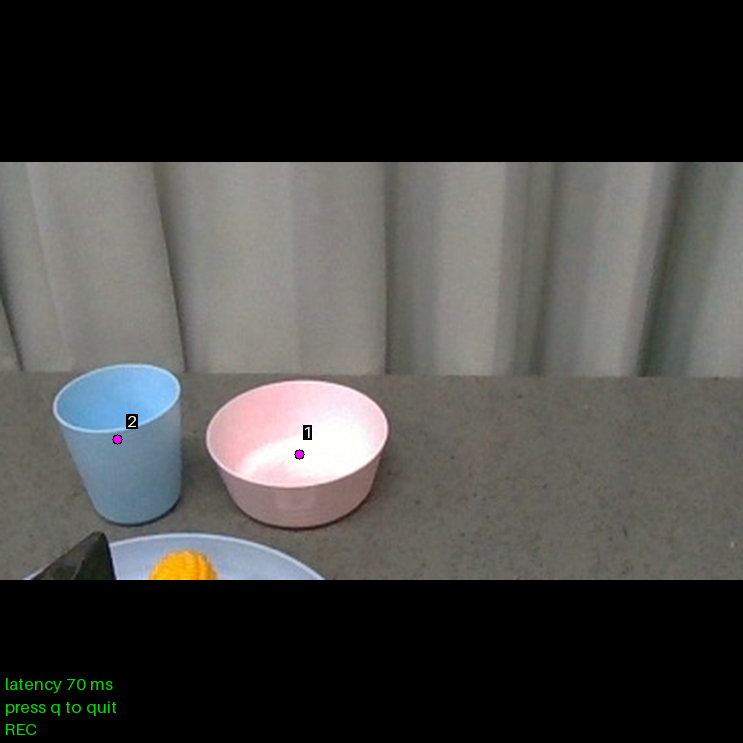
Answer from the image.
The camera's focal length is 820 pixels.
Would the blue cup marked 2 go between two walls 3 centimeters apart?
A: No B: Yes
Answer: A
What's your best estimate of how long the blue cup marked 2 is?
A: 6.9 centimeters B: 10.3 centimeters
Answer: B
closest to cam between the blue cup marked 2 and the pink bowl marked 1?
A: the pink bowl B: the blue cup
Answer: B
